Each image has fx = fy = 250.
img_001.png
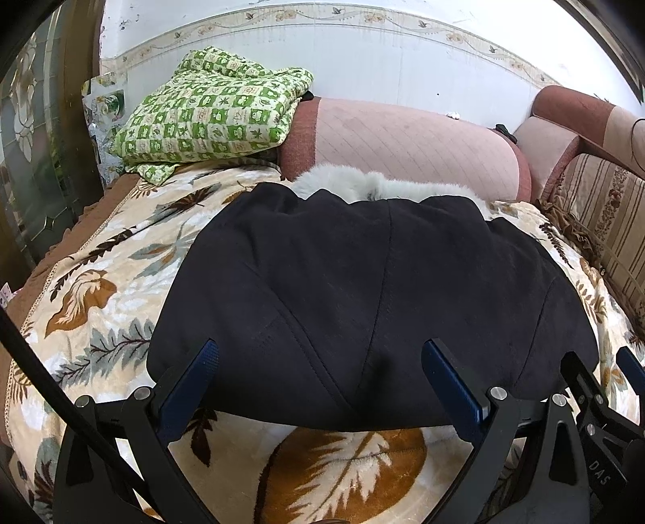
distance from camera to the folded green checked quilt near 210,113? 16.8 inches
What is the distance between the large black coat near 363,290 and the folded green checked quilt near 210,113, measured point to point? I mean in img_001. 20.6 inches
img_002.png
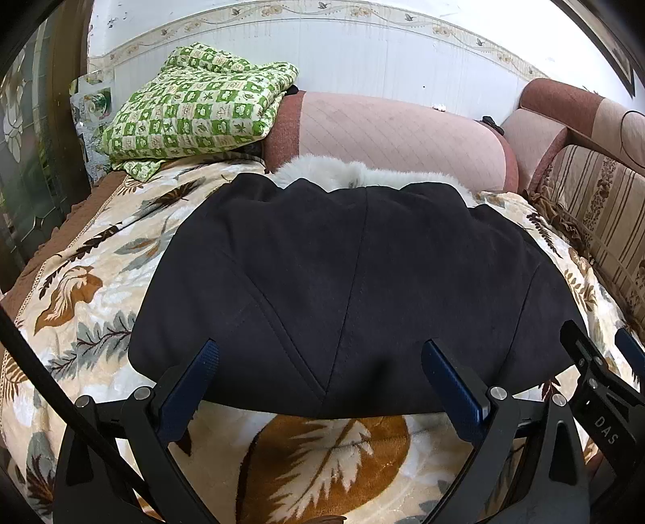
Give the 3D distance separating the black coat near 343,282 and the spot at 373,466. 5.4 inches
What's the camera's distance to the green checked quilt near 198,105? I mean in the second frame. 16.1 inches
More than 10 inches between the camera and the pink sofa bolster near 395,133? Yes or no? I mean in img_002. yes
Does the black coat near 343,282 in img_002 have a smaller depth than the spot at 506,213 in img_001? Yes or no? yes
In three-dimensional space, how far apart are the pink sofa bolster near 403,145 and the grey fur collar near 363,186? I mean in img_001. 11.8 inches
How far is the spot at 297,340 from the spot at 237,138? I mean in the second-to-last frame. 19.0 inches
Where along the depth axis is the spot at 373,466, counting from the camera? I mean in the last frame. 5.2 inches
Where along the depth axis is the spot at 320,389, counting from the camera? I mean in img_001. 5.5 inches
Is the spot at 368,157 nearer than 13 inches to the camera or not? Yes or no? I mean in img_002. no
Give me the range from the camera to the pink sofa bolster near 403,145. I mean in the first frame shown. 21.2 inches
